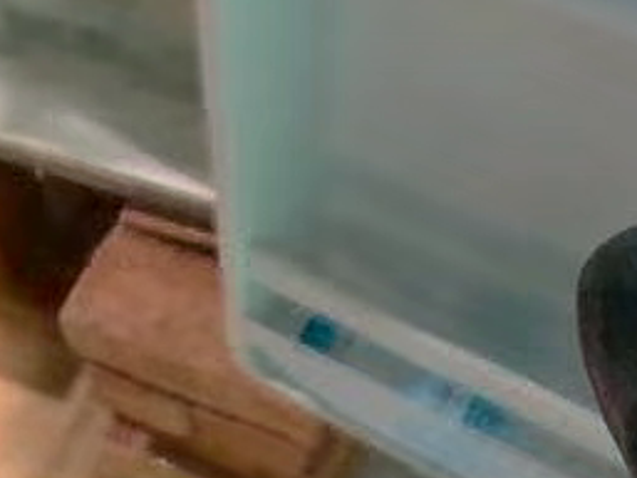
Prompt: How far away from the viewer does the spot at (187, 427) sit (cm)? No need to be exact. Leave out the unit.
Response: 84

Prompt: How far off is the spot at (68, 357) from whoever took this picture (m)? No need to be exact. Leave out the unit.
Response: 0.96

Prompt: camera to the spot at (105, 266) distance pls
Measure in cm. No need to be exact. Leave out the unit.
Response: 80

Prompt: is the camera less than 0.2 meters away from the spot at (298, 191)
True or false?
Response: false

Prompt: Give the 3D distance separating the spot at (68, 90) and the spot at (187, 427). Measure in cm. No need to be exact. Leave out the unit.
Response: 30

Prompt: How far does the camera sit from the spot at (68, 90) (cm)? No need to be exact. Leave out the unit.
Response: 83

